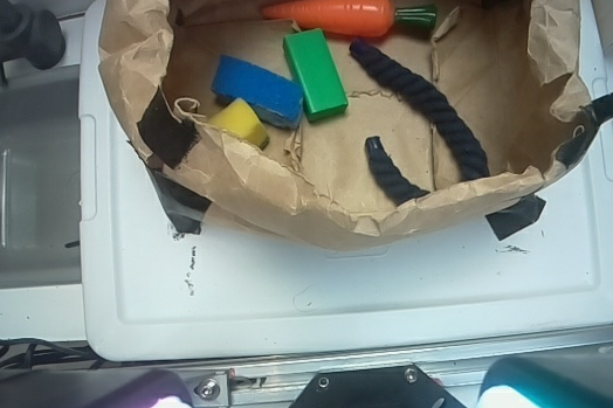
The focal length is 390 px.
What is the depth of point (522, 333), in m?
0.279
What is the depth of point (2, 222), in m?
0.370
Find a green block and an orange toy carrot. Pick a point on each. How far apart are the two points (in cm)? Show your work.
Green block: at (307, 48), depth ≈ 27.2 cm
Orange toy carrot: at (350, 13), depth ≈ 26.8 cm
Offset in the image plane ≈ 4.0 cm
Depth offset = 27.2 - 26.8 = 0.4 cm
Total distance = √(offset in the image plane² + depth offset²) = √(4.0² + 0.4²) = 4.0 cm
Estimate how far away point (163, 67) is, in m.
0.178
